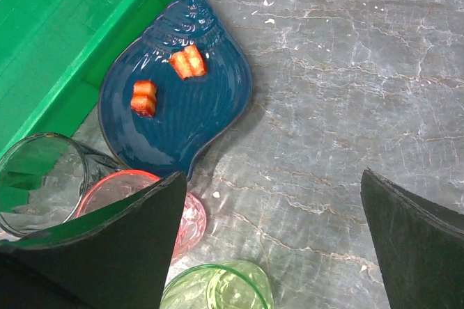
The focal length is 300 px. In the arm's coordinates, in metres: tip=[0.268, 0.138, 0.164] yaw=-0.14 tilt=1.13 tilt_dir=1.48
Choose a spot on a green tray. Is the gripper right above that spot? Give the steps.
Green tray: pixel (62, 24)
Going straight down, the gripper lands at: (291, 196)
Gap right in the picture ≈ -0.285 m
Gap up in the picture ≈ 0.218 m
Picture right, in the arm's axes = (cos(yaw), sin(yaw)) = (cos(-0.14), sin(-0.14)) = (0.990, -0.140)
Picture up, in the arm's axes = (-sin(yaw), cos(yaw)) = (0.140, 0.990)
Move = gap right · picture right + gap up · picture up = -0.285 · (0.990, -0.140) + 0.218 · (0.140, 0.990) = (-0.252, 0.256) m
New position = tip + move = (0.268, 0.138) + (-0.252, 0.256) = (0.016, 0.394) m
Distance to move = √((-0.252)² + 0.256²) = 0.359 m
Lined up (within 0.02 m)? 0.359 ≥ 0.02, so no
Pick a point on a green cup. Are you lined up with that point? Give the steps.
Green cup: pixel (226, 284)
Going straight down, the gripper lands at: (291, 196)
Gap right in the picture ≈ -0.060 m
Gap up in the picture ≈ -0.078 m
Picture right, in the arm's axes = (cos(yaw), sin(yaw)) = (cos(-0.14), sin(-0.14)) = (0.990, -0.140)
Picture up, in the arm's axes = (-sin(yaw), cos(yaw)) = (0.140, 0.990)
Move = gap right · picture right + gap up · picture up = -0.060 · (0.990, -0.140) + (-0.078) · (0.140, 0.990) = (-0.070, -0.069) m
New position = tip + move = (0.268, 0.138) + (-0.070, -0.069) = (0.198, 0.069) m
Distance to move = √((-0.070)² + (-0.069)²) = 0.098 m
Lined up (within 0.02 m)? 0.098 ≥ 0.02, so no
